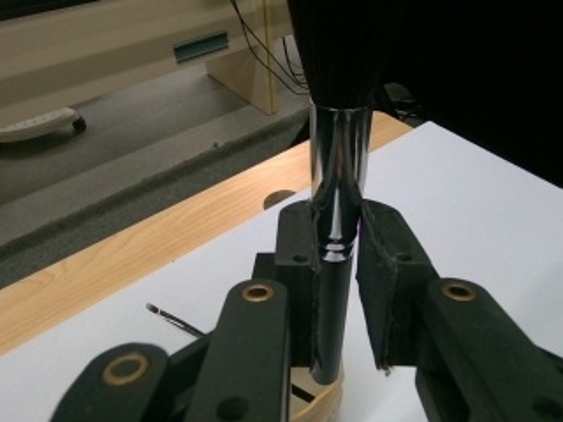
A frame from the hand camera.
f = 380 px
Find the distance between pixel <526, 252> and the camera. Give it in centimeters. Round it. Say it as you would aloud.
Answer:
Thirty-six centimetres
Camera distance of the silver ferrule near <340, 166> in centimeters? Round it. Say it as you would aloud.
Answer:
Eight centimetres
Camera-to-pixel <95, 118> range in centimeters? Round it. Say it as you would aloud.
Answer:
One hundred eighty-two centimetres
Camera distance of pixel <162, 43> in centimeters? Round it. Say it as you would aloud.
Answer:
One hundred thirty centimetres
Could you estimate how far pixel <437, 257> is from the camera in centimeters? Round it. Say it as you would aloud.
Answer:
Thirty-six centimetres
